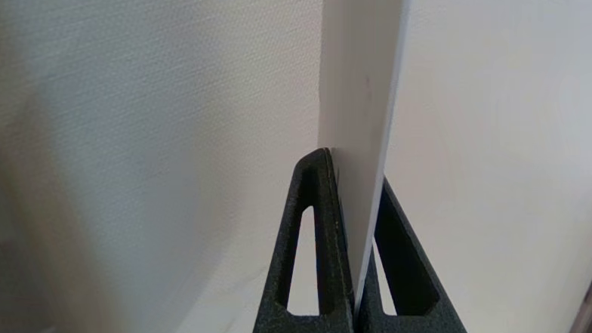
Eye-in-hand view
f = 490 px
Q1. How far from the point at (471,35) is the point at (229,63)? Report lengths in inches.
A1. Around 6.7 in.

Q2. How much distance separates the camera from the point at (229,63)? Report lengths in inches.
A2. 7.0 in or so.

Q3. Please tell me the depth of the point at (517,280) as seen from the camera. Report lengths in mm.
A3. Its depth is about 542 mm.

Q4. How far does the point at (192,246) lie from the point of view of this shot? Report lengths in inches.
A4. Close to 7.7 in.

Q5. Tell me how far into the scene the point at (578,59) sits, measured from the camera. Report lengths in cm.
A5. Its depth is about 40.6 cm.

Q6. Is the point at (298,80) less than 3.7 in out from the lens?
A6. Nope

